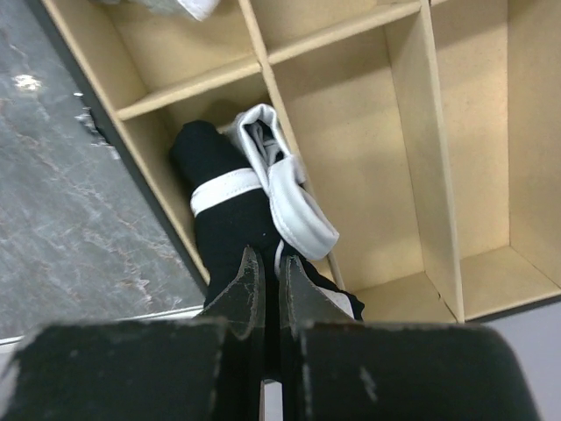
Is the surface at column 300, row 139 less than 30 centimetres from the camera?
Yes.
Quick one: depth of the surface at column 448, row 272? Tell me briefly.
Around 18.4 centimetres.
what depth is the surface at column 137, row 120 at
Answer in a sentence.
It's about 14.1 centimetres away.
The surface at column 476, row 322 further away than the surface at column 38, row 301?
No.
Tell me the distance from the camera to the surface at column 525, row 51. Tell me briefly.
Roughly 15.6 centimetres from the viewpoint.
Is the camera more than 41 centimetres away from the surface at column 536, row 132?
No.
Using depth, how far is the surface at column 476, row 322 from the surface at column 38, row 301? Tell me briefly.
Somewhere around 27.4 centimetres.
